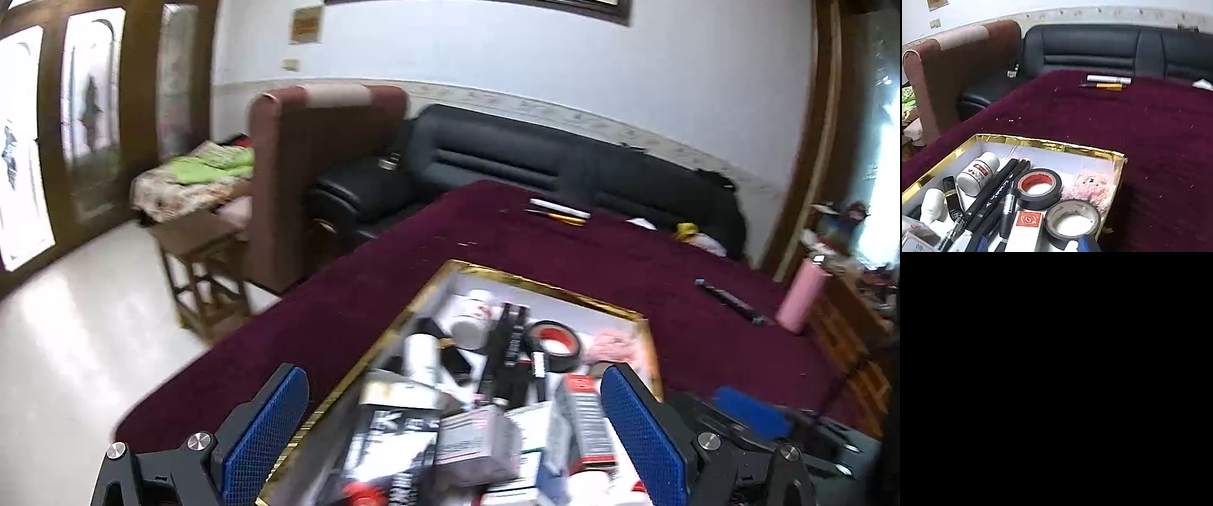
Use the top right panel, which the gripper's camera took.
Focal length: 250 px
> camera to the maroon tablecloth at column 1203, row 196 distance pls
No need to be exact.
26 centimeters
> which is nearer, the red-and-white box at column 1019, row 248 or the surface at column 940, row 104
the red-and-white box at column 1019, row 248
> Less than 490 centimeters between the lens and the surface at column 954, row 15?
yes
> Report the depth value at the surface at column 1199, row 153. No need to be exact.
35 centimeters
> Say the depth of the surface at column 1162, row 89. No need to be exact.
60 centimeters
